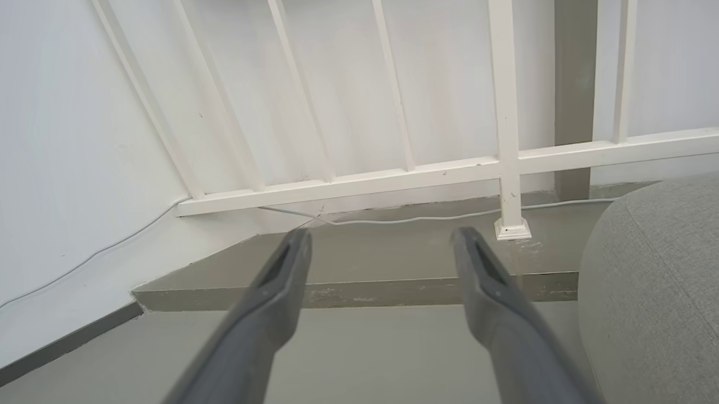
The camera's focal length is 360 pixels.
Tell me how far into the scene the surface at x=375, y=146 sits, measured from the camera. [inches] Return JSON.
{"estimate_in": 40.8}
Is the surface at x=434, y=399 nearer the camera than the surface at x=362, y=115, or is it the reverse? Return JSON.
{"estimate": "surface at x=434, y=399"}
Which of these two is further from the camera: the surface at x=590, y=61, the surface at x=266, y=139? Return JSON.
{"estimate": "surface at x=266, y=139"}
How far does the surface at x=265, y=51 lie from the point of view of this shot, in inches? Return JSON.
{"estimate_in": 38.7}
Range to the surface at x=86, y=382, in inches? Return JSON.
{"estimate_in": 32.3}
